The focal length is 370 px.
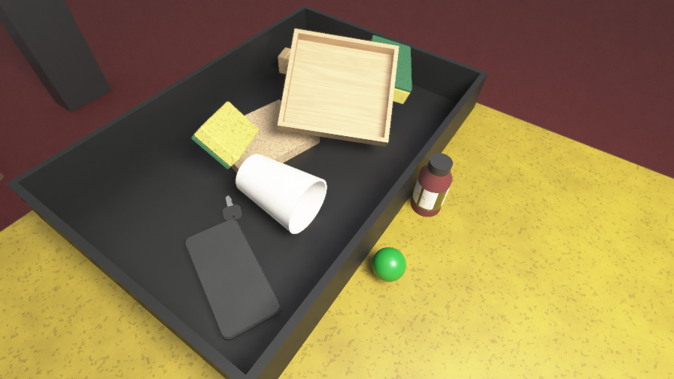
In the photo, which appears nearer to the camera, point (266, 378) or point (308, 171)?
point (266, 378)

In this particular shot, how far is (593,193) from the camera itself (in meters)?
0.577

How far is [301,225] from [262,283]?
98 mm

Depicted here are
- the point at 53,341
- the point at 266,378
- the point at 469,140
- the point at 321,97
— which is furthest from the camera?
the point at 469,140

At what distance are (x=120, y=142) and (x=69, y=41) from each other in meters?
1.300

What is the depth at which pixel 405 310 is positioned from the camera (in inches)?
17.76

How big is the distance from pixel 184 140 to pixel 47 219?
235mm

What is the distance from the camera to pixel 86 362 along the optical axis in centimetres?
40.3

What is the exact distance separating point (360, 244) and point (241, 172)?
18.8cm

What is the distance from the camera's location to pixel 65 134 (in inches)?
60.51

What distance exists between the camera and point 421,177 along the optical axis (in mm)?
497

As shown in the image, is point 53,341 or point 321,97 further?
point 321,97

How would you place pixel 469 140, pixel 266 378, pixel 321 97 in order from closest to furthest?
1. pixel 266 378
2. pixel 321 97
3. pixel 469 140

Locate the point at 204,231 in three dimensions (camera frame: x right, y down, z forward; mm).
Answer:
(-177, 56, 499)

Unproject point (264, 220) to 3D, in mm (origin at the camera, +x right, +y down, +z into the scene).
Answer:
(-102, 44, 522)

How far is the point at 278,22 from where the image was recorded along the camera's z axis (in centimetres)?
72.9

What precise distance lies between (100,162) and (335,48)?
39.3 centimetres

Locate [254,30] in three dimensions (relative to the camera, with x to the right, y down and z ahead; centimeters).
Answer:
(-46.6, -90.1, 210.6)

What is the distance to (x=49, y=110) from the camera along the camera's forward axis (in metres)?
1.627

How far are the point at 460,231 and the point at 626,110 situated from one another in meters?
1.769

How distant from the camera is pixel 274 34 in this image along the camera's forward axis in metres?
0.729

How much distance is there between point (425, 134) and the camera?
0.644 metres

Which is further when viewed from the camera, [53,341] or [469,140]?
[469,140]
